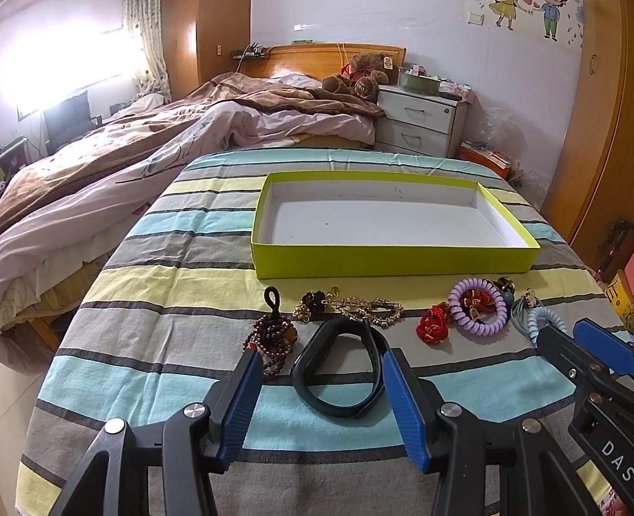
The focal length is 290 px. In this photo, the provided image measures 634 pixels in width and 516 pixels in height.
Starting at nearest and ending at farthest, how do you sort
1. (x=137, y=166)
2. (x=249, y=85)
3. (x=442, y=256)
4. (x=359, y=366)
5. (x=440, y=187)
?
(x=359, y=366) < (x=442, y=256) < (x=440, y=187) < (x=137, y=166) < (x=249, y=85)

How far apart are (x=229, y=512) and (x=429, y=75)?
6.369ft

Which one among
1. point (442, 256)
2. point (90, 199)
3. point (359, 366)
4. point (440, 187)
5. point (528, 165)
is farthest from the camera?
point (528, 165)

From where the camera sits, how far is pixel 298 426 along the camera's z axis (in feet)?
0.444

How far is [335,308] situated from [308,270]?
0.039 m

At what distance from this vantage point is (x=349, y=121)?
1.130 metres

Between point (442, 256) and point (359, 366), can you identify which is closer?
point (359, 366)

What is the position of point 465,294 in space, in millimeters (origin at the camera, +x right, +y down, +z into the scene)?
(120, 28, 206)

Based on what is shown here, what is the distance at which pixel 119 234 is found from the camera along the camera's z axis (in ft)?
1.865

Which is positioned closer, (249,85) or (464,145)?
(464,145)

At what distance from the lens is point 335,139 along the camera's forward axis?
3.769 feet

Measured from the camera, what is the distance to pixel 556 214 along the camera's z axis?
3.092 feet

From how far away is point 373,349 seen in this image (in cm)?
16.7

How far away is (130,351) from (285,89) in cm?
151.9

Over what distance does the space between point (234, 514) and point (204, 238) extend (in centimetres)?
24.1

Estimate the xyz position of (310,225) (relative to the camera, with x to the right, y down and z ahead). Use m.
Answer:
(-0.007, -0.033, 0.289)

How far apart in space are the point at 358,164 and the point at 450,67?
4.883 ft

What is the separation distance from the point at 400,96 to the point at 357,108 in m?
0.218

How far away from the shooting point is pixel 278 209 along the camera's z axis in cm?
31.5

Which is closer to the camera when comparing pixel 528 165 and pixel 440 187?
pixel 440 187

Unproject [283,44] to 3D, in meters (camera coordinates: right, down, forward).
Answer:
(-0.287, -1.760, 1.840)

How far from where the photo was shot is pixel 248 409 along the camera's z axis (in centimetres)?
8.9

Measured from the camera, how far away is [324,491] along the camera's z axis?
10.7cm
